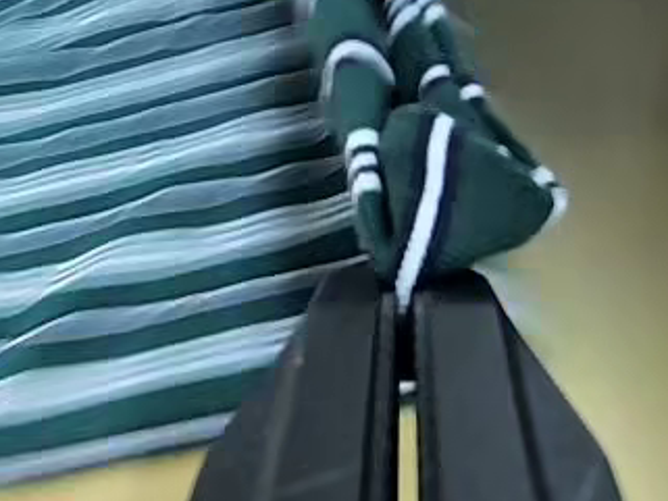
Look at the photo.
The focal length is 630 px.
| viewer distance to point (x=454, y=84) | 4.3 inches |
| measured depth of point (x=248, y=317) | 6.6 inches |
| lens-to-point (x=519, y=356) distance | 2.7 inches |
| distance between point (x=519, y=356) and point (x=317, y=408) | 0.9 inches |
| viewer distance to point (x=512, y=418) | 2.5 inches |
